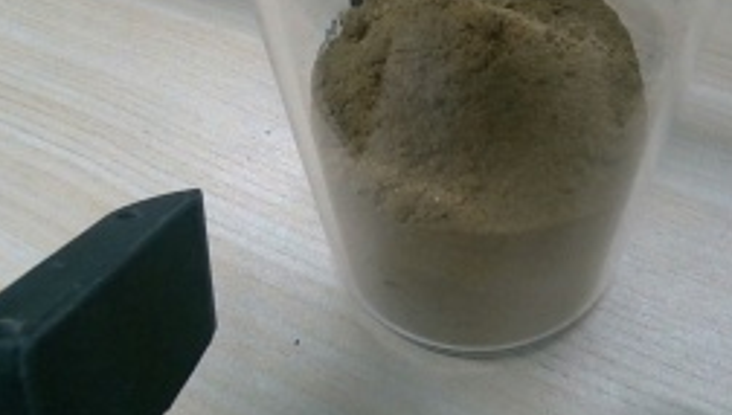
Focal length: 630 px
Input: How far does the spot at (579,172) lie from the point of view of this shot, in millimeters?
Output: 95
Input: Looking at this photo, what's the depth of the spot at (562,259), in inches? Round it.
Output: 5
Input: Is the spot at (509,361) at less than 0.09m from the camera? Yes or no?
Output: No
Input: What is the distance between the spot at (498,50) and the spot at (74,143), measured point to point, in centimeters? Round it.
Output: 16
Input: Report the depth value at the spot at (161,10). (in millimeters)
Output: 237
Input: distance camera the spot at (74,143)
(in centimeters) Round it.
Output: 20
